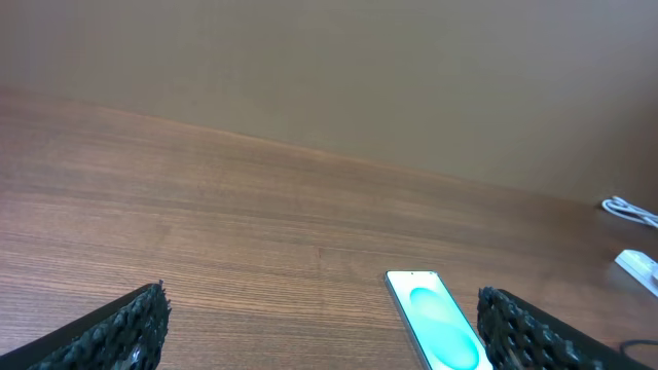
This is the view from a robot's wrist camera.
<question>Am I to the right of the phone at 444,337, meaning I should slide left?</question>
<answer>No</answer>
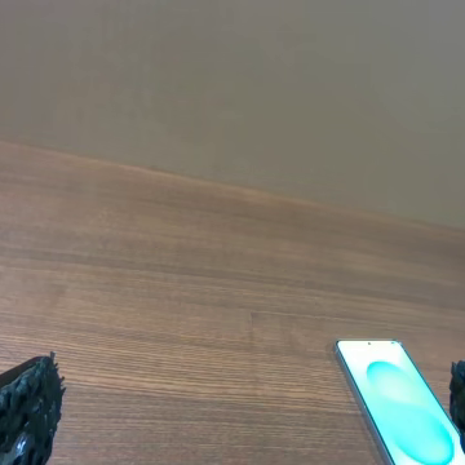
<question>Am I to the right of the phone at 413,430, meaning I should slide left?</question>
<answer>No</answer>
